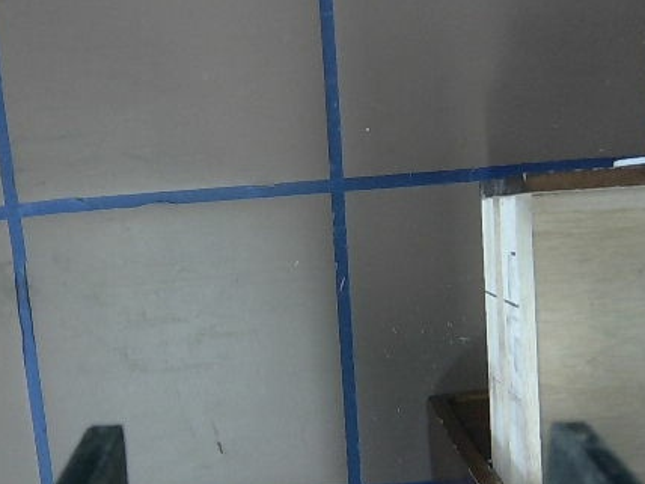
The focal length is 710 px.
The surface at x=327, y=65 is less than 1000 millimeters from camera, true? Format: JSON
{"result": true}
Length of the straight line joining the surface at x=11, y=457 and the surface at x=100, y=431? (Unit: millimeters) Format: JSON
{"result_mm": 454}
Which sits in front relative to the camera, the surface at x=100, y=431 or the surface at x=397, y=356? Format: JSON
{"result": "surface at x=100, y=431"}
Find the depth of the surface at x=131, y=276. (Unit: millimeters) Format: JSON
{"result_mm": 515}
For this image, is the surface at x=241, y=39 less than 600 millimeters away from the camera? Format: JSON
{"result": true}
